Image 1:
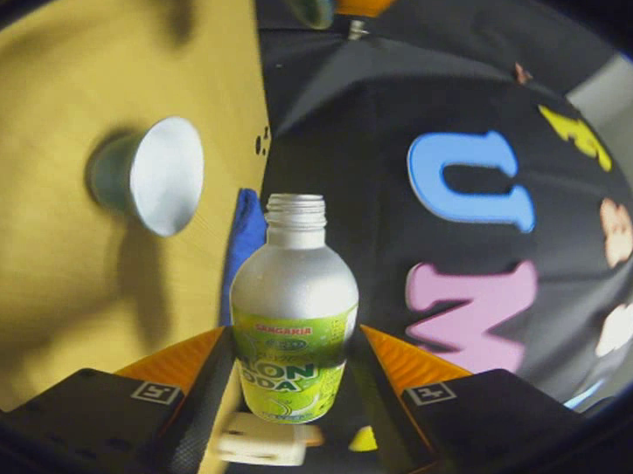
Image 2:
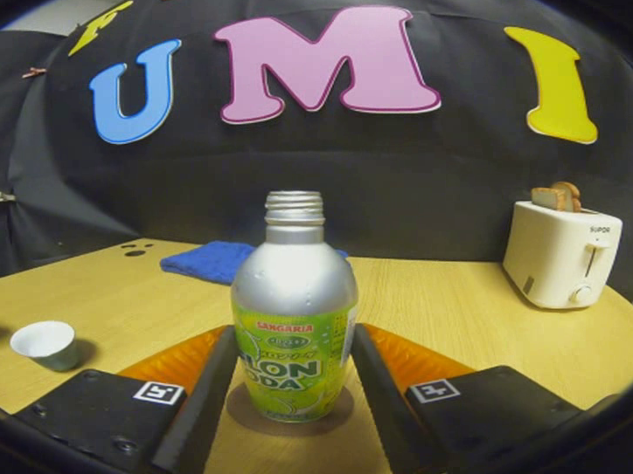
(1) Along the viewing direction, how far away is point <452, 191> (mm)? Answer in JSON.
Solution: {"result_mm": 452}
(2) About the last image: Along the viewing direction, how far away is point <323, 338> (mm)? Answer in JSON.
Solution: {"result_mm": 115}
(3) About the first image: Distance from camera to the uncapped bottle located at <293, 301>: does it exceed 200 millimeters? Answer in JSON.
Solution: {"result": false}
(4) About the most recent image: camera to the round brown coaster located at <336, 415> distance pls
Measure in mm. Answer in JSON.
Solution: {"result_mm": 148}
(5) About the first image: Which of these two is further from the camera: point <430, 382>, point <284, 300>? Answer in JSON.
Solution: {"result": "point <284, 300>"}
